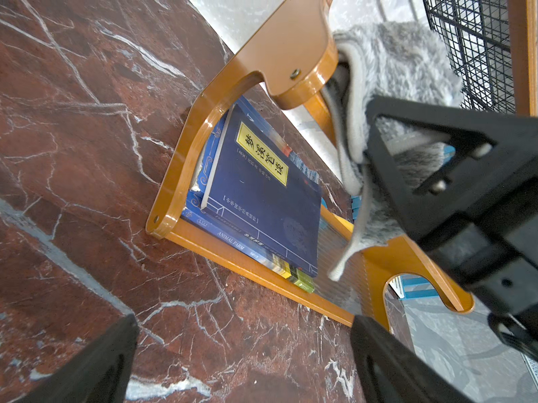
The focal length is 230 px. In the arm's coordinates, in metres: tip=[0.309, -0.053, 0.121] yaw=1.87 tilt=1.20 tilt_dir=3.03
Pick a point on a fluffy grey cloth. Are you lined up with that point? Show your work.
Fluffy grey cloth: at (394, 55)
Going straight down, the gripper lands at: (132, 337)
Error right in the image ≈ 0.036 m
Error up in the image ≈ 0.129 m
Image right, in the arm's axes = (cos(yaw), sin(yaw)) = (cos(1.87), sin(1.87)) = (-0.295, 0.956)
Image up, in the arm's axes = (-sin(yaw), cos(yaw)) = (-0.956, -0.295)
Move = error right * image right + error up * image up = 0.036 * (-0.295, 0.956) + 0.129 * (-0.956, -0.295) = (-0.134, -0.004) m
Target = tip + move = (0.309, -0.053) + (-0.134, -0.004) = (0.175, -0.057) m
Length of the move = sqrt((-0.134)^2 + (-0.004)^2) = 0.134 m
Lined up (within 0.02 m)? 0.134 >= 0.02, so no
